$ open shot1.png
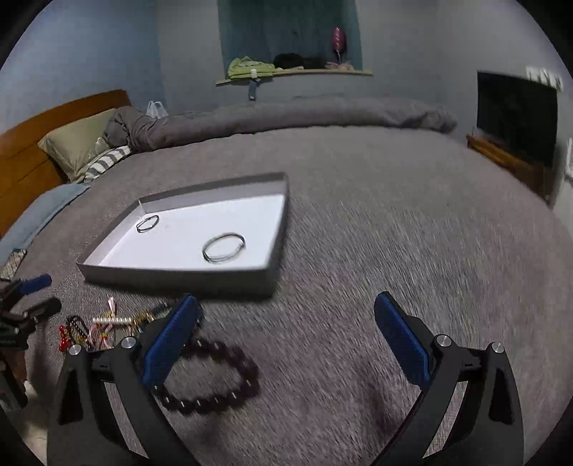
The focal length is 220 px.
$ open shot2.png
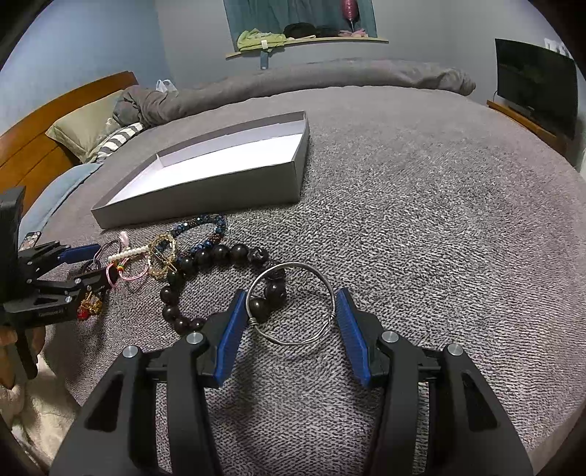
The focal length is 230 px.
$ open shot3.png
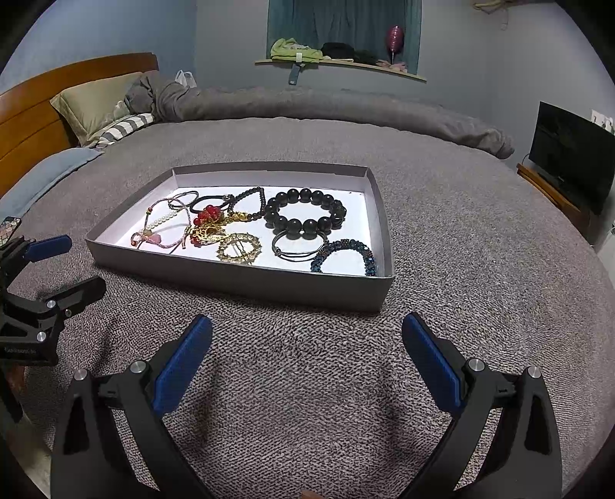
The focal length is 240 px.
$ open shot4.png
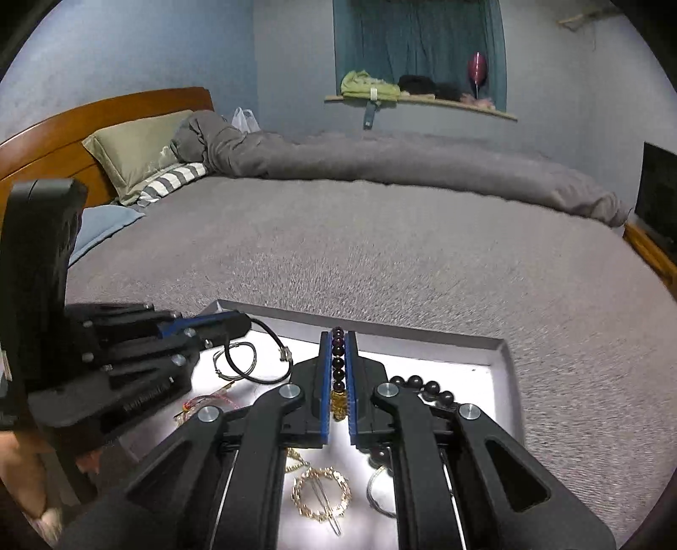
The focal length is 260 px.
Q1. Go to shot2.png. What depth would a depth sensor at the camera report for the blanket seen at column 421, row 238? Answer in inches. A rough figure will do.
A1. 5 in

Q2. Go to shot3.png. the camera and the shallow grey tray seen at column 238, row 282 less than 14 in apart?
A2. Yes

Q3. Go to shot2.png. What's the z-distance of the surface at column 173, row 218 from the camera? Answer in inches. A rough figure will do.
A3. 8 in

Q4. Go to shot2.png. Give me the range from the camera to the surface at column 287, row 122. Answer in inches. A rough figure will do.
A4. 12 in

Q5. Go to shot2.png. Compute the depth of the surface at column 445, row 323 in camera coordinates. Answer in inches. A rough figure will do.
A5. 4 in

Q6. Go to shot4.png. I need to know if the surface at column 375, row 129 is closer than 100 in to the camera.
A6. Yes

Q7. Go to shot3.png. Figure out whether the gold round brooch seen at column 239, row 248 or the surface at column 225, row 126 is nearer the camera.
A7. The gold round brooch seen at column 239, row 248

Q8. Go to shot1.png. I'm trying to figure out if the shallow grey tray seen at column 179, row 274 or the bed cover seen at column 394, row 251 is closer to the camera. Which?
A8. The shallow grey tray

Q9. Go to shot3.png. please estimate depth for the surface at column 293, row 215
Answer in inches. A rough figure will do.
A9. 10 in

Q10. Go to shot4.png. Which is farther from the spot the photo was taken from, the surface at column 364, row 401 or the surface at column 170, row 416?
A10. The surface at column 170, row 416

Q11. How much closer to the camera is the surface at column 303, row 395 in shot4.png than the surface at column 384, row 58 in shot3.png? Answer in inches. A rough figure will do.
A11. 66 in

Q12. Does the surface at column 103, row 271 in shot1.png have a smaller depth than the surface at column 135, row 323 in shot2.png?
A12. No

